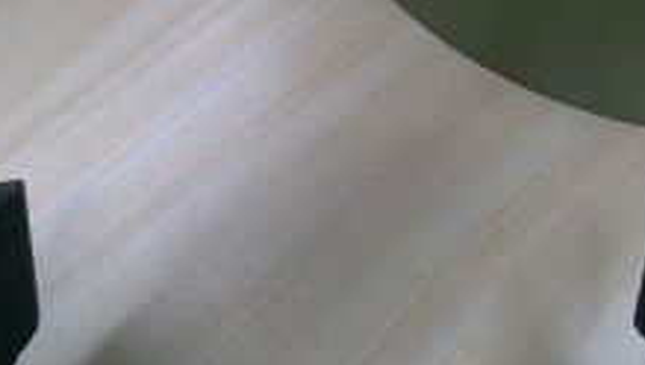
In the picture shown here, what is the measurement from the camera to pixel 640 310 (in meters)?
0.092

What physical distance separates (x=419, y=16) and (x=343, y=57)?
0.020 metres

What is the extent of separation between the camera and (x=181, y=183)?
0.122m

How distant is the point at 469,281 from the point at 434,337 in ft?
0.042

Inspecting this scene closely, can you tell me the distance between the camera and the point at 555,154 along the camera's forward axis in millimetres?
133

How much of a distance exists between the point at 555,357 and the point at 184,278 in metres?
0.066

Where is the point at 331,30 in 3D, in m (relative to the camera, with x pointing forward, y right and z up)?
(0.143, 0.002, 0.034)

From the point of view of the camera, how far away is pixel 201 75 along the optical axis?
0.134 metres

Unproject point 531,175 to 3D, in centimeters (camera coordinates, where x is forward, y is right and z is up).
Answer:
(13.0, 4.1, 0.2)

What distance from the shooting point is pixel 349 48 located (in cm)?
14.1

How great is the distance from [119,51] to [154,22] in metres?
0.011

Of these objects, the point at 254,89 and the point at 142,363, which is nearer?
the point at 142,363

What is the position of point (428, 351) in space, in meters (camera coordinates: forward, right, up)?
(0.111, 0.018, -0.029)

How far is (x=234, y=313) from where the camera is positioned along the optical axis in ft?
0.364

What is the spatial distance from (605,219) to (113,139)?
3.83 inches

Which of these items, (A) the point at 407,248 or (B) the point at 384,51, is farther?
(B) the point at 384,51

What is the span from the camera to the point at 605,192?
0.426ft

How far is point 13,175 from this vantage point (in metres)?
0.119

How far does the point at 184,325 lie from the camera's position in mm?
109

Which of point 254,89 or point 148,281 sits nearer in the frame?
point 148,281

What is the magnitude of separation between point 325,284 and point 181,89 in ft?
0.167
